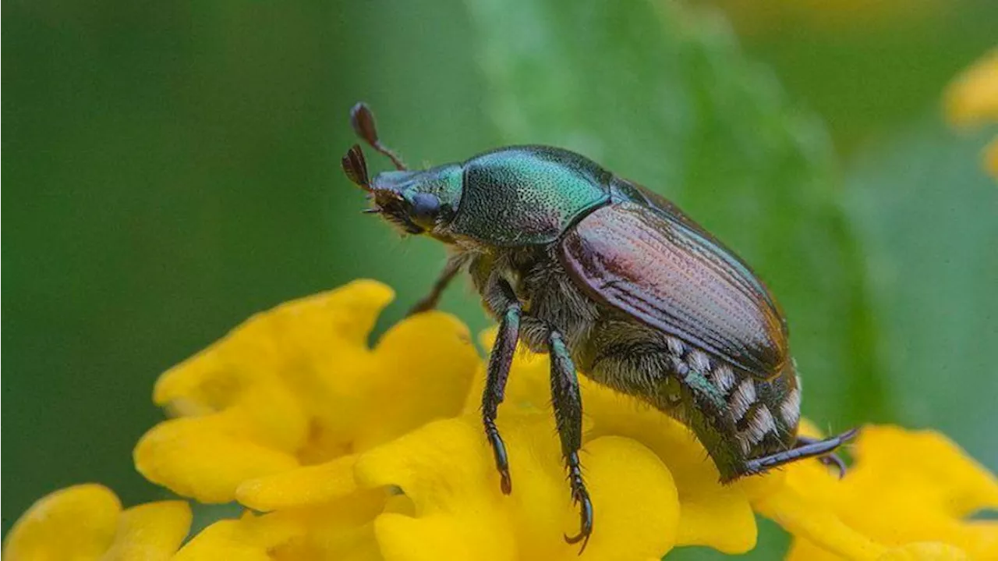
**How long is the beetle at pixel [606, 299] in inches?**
0.5 inches

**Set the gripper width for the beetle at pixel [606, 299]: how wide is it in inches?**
0.3 inches

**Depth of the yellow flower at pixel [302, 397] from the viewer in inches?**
2.0 inches

